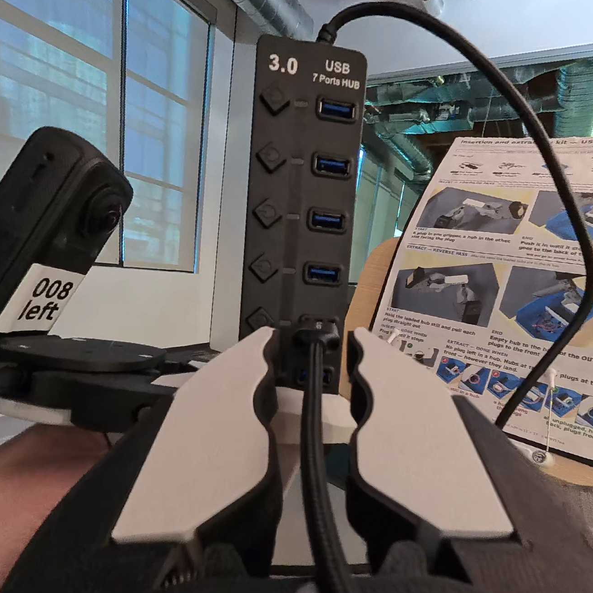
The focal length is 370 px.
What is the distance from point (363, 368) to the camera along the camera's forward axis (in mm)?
102

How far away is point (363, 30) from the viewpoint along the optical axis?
3.015 metres

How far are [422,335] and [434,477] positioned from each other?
0.404m

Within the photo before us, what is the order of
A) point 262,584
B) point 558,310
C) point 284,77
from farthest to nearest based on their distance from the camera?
point 558,310 > point 284,77 > point 262,584

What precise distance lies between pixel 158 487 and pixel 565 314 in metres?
0.445

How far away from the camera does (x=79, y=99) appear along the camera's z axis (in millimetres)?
2754

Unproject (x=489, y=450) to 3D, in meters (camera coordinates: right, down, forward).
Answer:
(0.042, 0.033, 0.072)

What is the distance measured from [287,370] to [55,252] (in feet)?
0.334

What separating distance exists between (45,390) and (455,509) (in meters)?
0.125

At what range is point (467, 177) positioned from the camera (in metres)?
0.534

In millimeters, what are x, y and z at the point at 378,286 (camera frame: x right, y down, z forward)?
(115, -9, 507)

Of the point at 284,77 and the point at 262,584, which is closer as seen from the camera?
the point at 262,584

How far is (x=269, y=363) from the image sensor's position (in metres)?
0.109

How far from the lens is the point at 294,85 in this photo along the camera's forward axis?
161mm

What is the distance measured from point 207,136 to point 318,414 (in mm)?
3753

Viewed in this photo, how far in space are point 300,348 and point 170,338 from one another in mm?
3497

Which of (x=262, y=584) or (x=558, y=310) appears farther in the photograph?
(x=558, y=310)

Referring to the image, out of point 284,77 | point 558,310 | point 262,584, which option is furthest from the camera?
point 558,310

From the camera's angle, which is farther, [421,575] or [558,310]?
[558,310]

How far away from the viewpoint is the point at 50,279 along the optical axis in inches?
6.26

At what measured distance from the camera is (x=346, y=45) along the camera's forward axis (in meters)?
3.108

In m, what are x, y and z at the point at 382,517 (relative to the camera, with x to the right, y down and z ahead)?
(0.016, 0.042, 0.063)

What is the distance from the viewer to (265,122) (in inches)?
6.30
